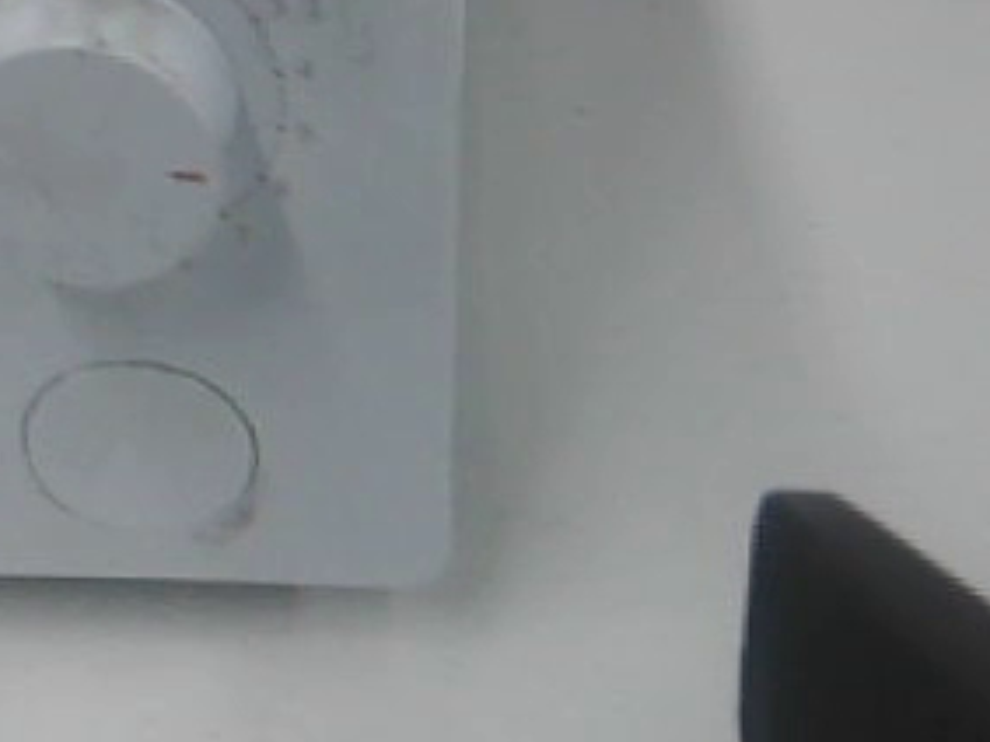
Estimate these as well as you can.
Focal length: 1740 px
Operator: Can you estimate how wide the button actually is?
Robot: approx. 0.035 metres
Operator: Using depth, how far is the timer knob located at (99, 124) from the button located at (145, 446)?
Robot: approx. 0.068 metres
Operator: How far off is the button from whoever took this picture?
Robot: approx. 0.261 metres
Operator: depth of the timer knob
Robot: approx. 0.210 metres
